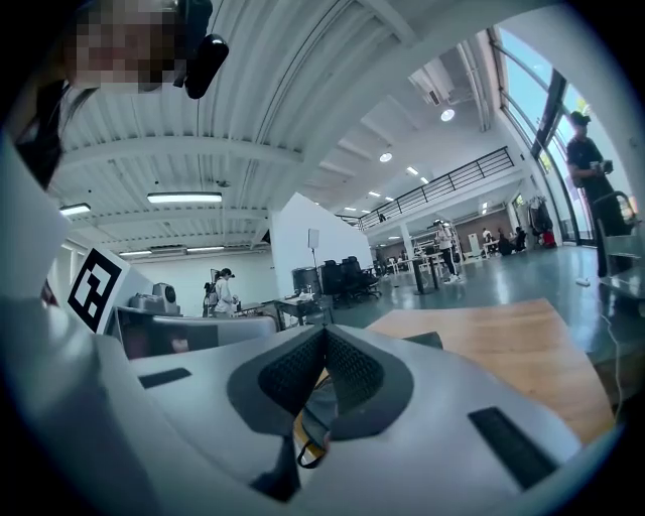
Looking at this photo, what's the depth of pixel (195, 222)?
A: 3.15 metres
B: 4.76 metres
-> A
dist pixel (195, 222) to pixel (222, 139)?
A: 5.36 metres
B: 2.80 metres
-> B
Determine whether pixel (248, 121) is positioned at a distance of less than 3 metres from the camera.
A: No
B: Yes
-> B
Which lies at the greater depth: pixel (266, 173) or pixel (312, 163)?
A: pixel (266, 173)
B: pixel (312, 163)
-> A
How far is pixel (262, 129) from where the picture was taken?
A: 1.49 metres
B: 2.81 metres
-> A
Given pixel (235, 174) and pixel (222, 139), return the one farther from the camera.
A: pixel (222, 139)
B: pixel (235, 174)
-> B
